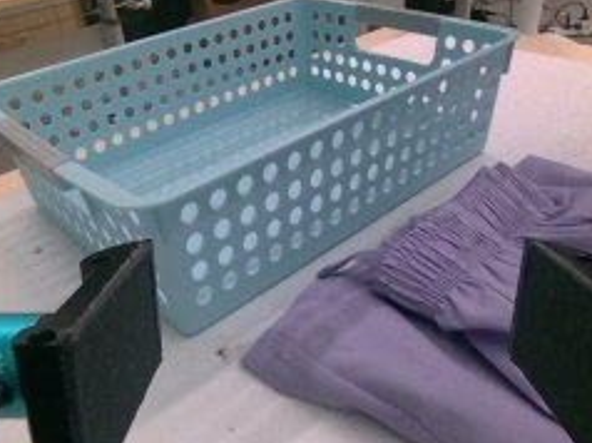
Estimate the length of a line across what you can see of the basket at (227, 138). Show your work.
True size ~ 30.0 cm
Edges: (53, 220), (497, 88)
Size in pixels = sqrt((497 - 53)**2 + (220 - 88)**2) = 463 px
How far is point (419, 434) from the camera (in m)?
0.201
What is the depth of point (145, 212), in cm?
21.2
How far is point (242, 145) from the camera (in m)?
0.427
